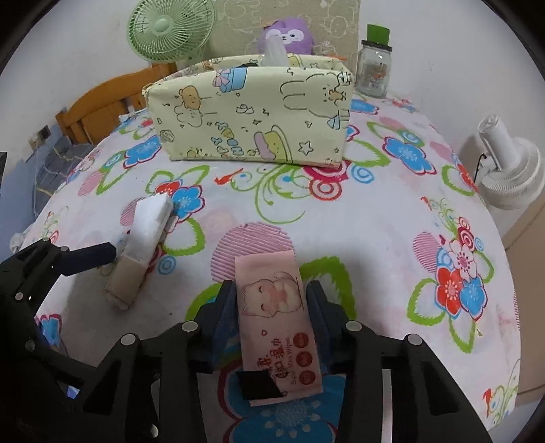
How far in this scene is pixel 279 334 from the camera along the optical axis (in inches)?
4.07

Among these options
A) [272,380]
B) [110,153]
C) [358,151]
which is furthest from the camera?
[110,153]

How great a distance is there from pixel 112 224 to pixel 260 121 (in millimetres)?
176

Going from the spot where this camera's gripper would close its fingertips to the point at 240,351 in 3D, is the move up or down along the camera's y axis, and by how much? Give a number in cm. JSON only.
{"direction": "down", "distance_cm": 3.1}

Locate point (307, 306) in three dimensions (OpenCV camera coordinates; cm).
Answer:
(2.0, 4.0, 11.0)

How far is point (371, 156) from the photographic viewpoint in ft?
0.688

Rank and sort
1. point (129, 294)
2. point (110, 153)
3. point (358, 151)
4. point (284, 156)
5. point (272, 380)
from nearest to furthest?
point (272, 380)
point (129, 294)
point (284, 156)
point (358, 151)
point (110, 153)

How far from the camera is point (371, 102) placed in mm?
339

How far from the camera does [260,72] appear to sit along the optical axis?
0.409 ft

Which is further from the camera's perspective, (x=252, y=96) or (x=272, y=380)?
(x=252, y=96)

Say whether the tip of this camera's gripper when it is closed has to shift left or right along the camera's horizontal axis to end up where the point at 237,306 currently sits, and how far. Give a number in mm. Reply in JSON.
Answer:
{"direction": "left", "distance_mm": 20}

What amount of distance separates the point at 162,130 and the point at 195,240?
128 millimetres

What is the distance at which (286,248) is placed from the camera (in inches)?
5.71

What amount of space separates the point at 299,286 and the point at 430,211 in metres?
0.152

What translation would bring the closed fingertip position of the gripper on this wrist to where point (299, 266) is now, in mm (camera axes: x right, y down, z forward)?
(18, -15, 7)

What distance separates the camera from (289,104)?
0.474ft

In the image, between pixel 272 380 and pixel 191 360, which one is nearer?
pixel 191 360

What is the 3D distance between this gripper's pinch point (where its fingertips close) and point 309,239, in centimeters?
4.6

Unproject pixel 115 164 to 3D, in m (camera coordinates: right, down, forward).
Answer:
(-0.236, -0.105, 0.242)

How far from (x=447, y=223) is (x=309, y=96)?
0.562ft

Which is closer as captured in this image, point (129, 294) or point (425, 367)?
point (425, 367)

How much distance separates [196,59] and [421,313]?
0.635 m

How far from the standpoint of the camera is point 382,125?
263 millimetres

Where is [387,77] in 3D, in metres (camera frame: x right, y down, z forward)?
(0.260, -0.347, 0.317)

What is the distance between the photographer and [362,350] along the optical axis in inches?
2.40

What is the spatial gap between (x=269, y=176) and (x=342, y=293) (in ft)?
0.399

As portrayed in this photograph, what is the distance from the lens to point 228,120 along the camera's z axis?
0.163 m
